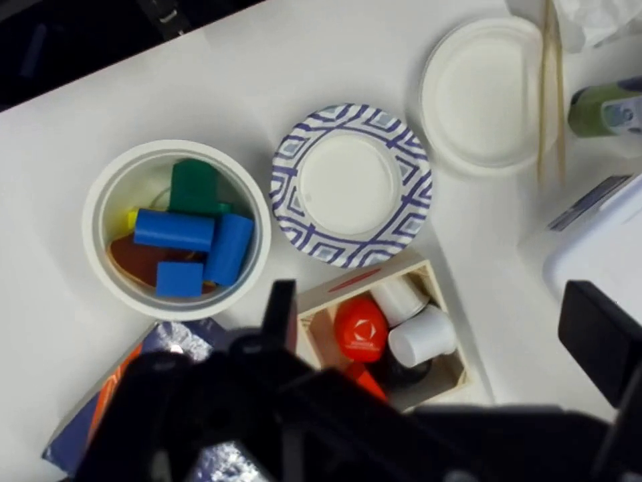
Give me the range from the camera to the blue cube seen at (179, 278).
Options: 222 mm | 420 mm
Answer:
420 mm
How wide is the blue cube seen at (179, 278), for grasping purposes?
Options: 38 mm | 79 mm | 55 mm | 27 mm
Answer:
38 mm
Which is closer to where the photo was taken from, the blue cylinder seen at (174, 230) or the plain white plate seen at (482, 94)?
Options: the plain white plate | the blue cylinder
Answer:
the blue cylinder
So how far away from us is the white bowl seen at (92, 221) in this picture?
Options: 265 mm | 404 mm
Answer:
404 mm
